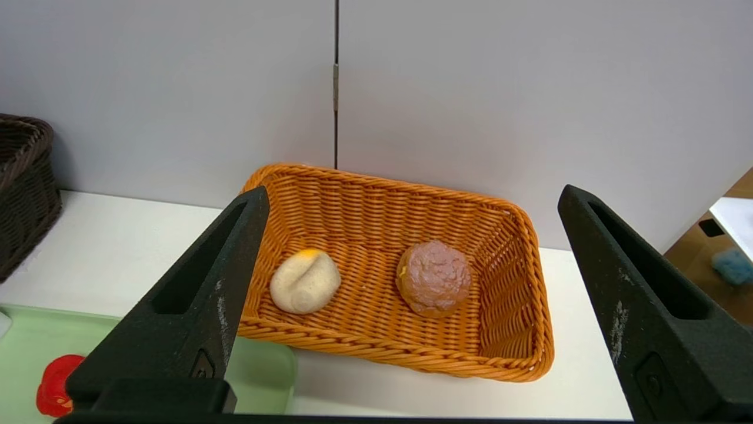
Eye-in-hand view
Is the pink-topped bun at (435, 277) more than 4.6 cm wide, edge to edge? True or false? True
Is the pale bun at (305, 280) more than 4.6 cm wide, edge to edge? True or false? True
